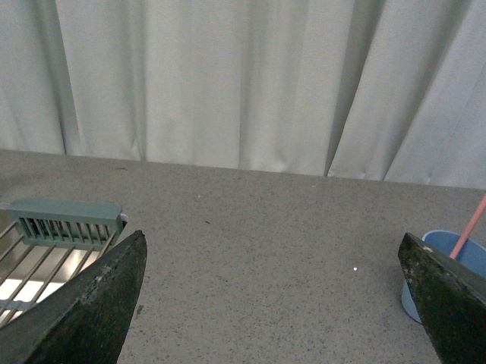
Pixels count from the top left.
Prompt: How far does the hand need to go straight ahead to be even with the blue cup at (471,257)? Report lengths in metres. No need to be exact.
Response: 0.19 metres

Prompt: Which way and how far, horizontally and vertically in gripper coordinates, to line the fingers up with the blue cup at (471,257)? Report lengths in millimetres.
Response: right 266 millimetres; down 183 millimetres

